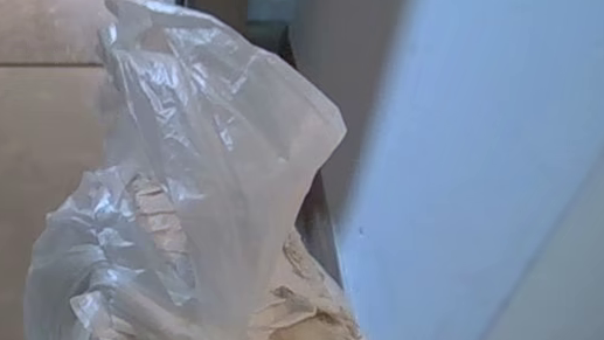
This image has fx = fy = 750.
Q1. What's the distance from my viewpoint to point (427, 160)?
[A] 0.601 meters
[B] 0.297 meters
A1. A

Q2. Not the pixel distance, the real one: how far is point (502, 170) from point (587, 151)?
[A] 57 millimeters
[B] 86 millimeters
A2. B

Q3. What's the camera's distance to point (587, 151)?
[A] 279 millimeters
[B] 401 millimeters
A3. B

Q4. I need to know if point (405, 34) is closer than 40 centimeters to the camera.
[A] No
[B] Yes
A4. A

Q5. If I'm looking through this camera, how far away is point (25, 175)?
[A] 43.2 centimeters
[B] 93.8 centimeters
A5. B

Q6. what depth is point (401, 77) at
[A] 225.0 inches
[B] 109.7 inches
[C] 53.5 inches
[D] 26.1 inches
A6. D

